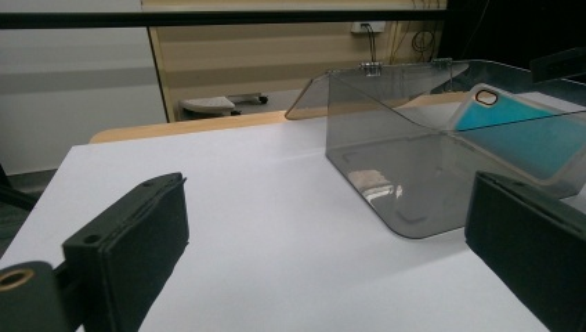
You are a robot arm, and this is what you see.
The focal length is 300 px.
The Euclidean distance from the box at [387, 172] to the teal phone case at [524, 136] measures 3.9 in.
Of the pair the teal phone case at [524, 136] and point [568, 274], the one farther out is the teal phone case at [524, 136].
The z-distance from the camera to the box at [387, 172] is 9.5 in.
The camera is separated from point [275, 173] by 12.9 in.
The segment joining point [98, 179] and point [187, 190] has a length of 3.9 in.
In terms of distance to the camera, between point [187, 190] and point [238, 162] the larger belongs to point [238, 162].
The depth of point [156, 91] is 51.4 in.
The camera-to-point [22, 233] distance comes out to 9.6 in.
